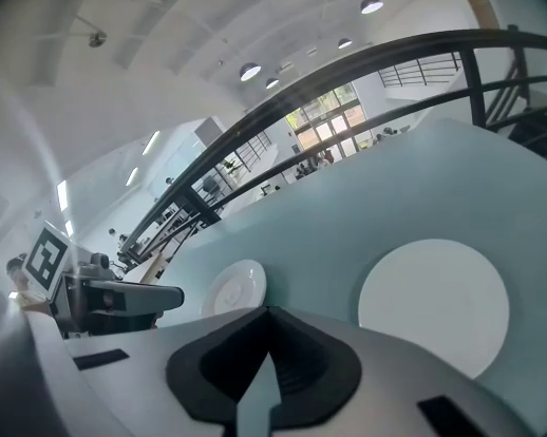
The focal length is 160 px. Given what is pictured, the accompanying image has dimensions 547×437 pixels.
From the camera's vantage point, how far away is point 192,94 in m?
3.540

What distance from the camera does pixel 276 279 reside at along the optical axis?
0.274 m

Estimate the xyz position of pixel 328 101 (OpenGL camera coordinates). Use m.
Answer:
(2.486, 5.251, -6.191)

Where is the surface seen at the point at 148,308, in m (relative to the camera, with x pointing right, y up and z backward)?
(-0.124, -0.088, -0.119)

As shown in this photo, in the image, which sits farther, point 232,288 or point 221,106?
point 221,106

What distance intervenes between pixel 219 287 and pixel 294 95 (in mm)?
602

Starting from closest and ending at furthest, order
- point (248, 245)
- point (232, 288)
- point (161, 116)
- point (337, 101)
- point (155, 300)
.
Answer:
point (155, 300) < point (232, 288) < point (248, 245) < point (161, 116) < point (337, 101)

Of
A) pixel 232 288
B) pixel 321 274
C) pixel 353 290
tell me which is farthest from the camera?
pixel 232 288

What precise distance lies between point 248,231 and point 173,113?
3.972 meters

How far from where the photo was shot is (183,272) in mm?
512

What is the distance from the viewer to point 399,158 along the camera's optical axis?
1.043 feet

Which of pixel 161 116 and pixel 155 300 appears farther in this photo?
pixel 161 116

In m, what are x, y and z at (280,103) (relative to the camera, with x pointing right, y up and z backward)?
(0.025, 0.386, -0.481)

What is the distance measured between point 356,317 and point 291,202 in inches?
13.11

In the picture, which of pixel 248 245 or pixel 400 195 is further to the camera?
pixel 248 245

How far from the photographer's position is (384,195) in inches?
10.68

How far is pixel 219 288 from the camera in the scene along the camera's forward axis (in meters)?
0.322

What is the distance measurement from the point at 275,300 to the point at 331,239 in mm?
143

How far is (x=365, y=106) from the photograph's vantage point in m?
5.691

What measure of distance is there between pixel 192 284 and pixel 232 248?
0.168 meters

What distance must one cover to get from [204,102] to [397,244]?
18.142 feet

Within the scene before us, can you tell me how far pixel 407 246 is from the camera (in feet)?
0.594

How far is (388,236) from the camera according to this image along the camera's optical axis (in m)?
0.211
